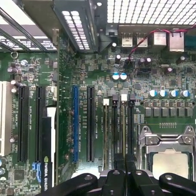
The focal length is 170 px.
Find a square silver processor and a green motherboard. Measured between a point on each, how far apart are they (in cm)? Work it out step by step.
Square silver processor: pixel (170, 164), depth ≈ 20.2 cm
Green motherboard: pixel (84, 77), depth ≈ 21.2 cm
Difference in the image plane ≈ 14.9 cm
Depth difference = 21.2 - 20.2 = 1.0 cm
Straight-line distance = √(difference in the image plane² + depth difference²) = √(14.9² + 1.0²) = 14.9 cm
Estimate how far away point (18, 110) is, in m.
0.21
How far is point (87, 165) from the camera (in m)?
0.21
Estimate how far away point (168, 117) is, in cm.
21.2
